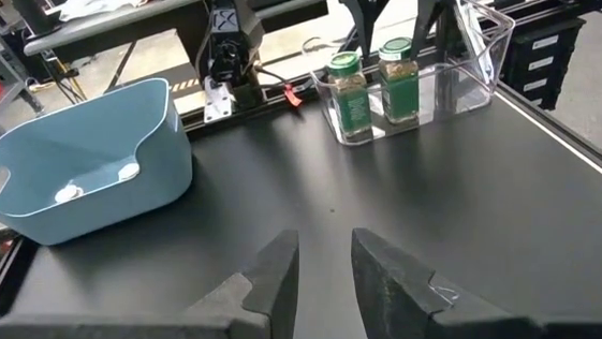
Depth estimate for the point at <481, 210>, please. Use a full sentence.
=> From the lens, the point at <481, 210> is about 36.7 centimeters away.
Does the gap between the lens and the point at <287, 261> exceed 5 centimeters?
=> Yes
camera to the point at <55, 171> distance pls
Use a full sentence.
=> The point at <55, 171> appears at a camera distance of 56.3 centimeters.
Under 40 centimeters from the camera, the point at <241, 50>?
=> No
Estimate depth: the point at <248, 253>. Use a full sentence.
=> Looking through the camera, the point at <248, 253> is about 39.7 centimeters away.
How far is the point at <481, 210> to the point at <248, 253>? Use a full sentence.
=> Taking depth into account, the point at <481, 210> and the point at <248, 253> are 25.8 centimeters apart.
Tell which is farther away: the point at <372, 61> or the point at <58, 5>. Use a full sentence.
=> Ranking the point at <372, 61> and the point at <58, 5> by depth, the farther comes out as the point at <58, 5>.
